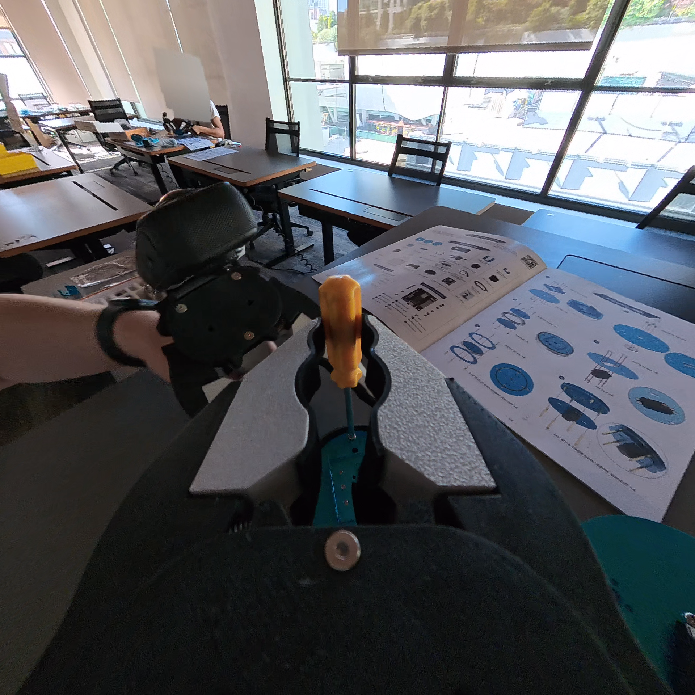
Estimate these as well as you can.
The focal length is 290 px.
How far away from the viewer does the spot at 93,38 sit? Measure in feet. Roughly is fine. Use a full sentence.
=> From the lens, the spot at 93,38 is about 16 ft away.
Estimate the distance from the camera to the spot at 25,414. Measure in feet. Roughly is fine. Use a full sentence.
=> Relative to the camera, the spot at 25,414 sits at a depth of 5 ft.
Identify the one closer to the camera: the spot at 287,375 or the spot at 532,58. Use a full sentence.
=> Weighing the spot at 287,375 against the spot at 532,58 for camera distance, the nearer is the spot at 287,375.
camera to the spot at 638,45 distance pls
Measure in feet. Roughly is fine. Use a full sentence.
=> Relative to the camera, the spot at 638,45 sits at a depth of 7 ft.
